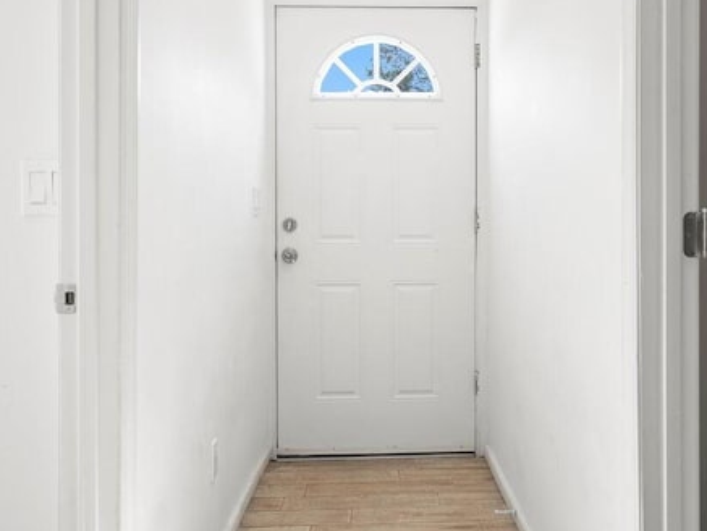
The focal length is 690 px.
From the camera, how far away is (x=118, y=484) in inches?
55.1

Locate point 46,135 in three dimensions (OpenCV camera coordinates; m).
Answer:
(-0.66, -0.28, 1.58)

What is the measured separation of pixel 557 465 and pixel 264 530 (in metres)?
1.12

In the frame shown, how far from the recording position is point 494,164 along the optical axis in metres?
3.10

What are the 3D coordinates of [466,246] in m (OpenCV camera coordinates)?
(0.54, -0.09, 3.29)

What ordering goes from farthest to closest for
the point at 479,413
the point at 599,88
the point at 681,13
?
the point at 479,413 > the point at 599,88 > the point at 681,13

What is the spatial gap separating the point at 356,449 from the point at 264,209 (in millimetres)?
1207

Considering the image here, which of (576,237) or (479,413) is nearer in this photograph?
(576,237)

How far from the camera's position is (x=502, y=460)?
9.19ft

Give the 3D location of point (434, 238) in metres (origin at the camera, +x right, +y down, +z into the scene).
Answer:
(0.39, -0.13, 3.29)

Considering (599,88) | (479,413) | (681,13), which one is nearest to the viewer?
(681,13)

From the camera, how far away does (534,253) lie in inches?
87.8

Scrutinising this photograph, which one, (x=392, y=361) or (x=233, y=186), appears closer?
(x=233, y=186)

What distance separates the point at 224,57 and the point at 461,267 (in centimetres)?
149

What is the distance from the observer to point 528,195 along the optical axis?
2338mm

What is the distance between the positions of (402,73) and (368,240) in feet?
2.64

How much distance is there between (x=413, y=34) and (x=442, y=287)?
47.1 inches

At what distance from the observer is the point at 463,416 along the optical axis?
329 centimetres

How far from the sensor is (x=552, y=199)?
1997mm

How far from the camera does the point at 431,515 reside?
8.38 feet

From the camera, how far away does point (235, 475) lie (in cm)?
251

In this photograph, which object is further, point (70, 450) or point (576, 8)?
point (576, 8)

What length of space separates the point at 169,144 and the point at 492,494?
74.7 inches
